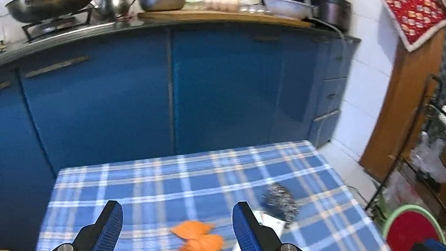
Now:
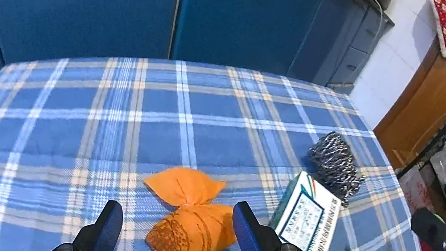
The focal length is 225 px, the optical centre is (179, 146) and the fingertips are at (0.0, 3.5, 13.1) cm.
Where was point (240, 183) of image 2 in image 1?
[222, 223]
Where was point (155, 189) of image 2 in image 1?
[177, 233]
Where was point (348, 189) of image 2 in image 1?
[288, 214]
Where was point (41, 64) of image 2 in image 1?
[90, 169]
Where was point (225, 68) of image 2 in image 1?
[209, 153]
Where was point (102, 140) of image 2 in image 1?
[144, 213]
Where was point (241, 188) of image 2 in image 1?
[223, 226]
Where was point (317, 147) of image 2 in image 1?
[265, 194]
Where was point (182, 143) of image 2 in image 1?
[189, 208]
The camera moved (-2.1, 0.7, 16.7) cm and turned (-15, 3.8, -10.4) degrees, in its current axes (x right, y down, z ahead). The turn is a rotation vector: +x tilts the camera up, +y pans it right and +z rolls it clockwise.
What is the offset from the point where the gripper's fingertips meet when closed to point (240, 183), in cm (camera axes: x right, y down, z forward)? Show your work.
Match in image 1: (222, 223)
Lens distortion: small
With the camera's turn undone = (222, 223) rotated by (15, -3.8, 10.4) degrees = (196, 166)
Shift in x = 196 - 240 = -44 px
Pixels from centre = 196 - 179 = 17 px
Depth = (focal length * move right - pixels from centre * move ahead) / shift = (225 * (-2.1) - 17 * 16.7) / (-44) = (-472.5 - 283.9) / (-44) = -756.4 / (-44) = 17.2 cm
Right of the camera: about 4.9 cm
Down from the camera: about 2.9 cm
From the fingertips = (right, down, depth) - fingertips = (4.9, 2.9, 17.2) - (0.0, 3.5, 13.1) = (4.9, -0.6, 4.1) cm
Would closing now pinch that exact spot? no
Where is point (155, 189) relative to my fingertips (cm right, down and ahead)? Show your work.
Match in image 1: (177, 233)
Lens distortion: too large to triangulate
Depth: about 15.3 cm
Right of the camera = (x - centre x) * depth / focal length = (155 - 179) * 15.3 / 225 = -1.6 cm
Down from the camera = (y - centre y) * depth / focal length = (189 - 146) * 15.3 / 225 = 2.9 cm
From the fingertips = (right, down, depth) - fingertips = (-1.6, 2.9, 15.3) - (0.0, 3.5, 13.1) = (-1.6, -0.6, 2.2) cm
Would closing now pinch that exact spot? no
